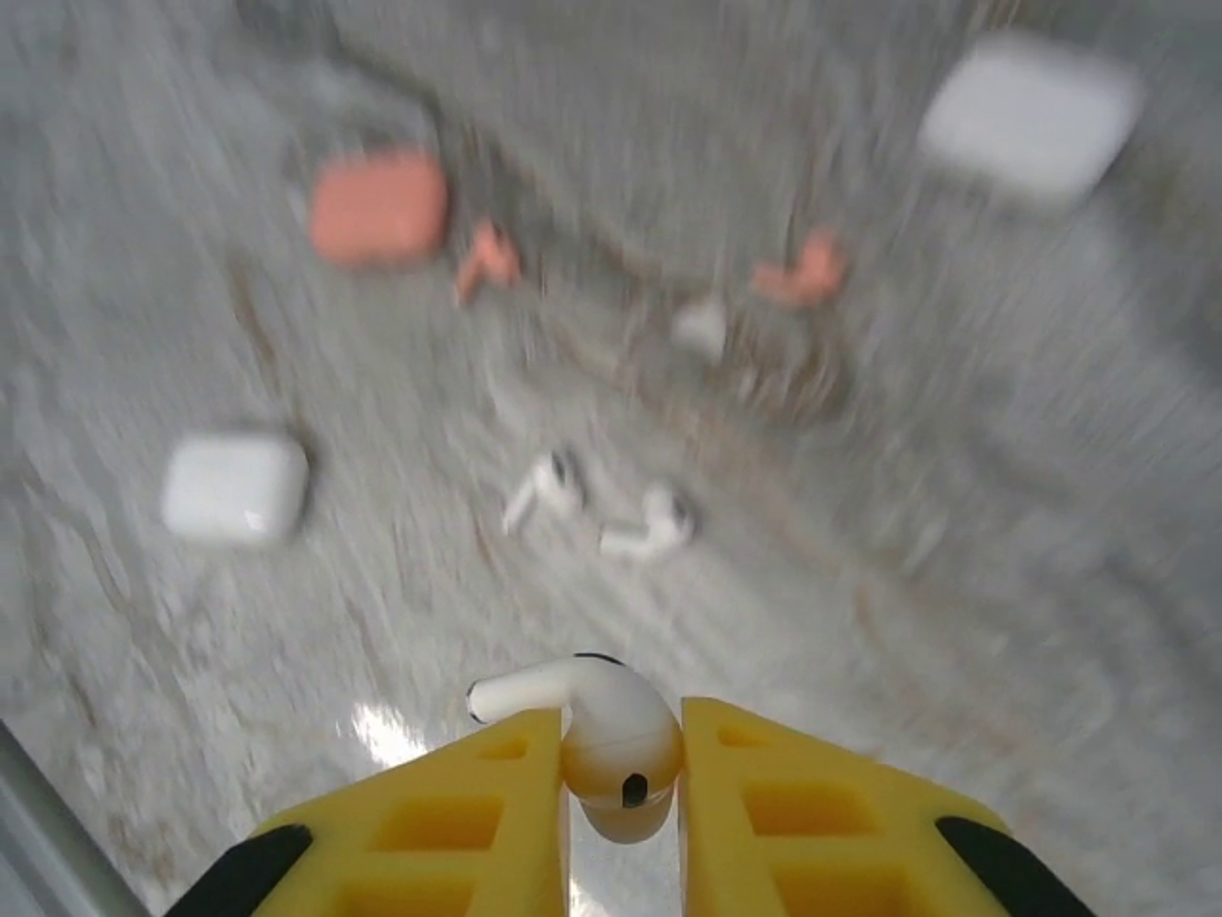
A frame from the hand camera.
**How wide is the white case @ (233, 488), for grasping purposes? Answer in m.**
The white case @ (233, 488): about 0.059m.

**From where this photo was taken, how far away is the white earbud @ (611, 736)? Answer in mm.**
87mm.

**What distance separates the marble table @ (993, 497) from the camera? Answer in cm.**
22.9cm, roughly.

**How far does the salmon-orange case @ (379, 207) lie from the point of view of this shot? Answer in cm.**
Somewhere near 29.9cm.

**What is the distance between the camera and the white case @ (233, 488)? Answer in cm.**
Somewhere near 28.3cm.

